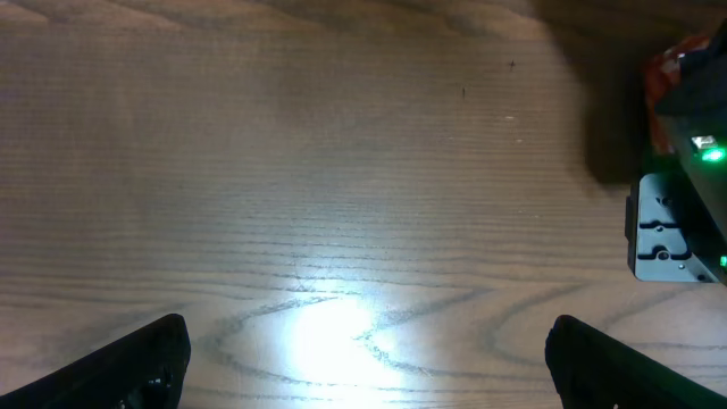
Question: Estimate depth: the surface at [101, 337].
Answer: around 10.1 in

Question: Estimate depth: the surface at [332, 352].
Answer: around 11.0 in

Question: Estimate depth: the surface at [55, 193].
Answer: around 9.2 in

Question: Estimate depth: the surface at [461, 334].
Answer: around 11.4 in

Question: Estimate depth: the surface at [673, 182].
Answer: around 7.6 in

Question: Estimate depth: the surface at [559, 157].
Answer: around 10.5 in

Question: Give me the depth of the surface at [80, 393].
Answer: around 2.4 in

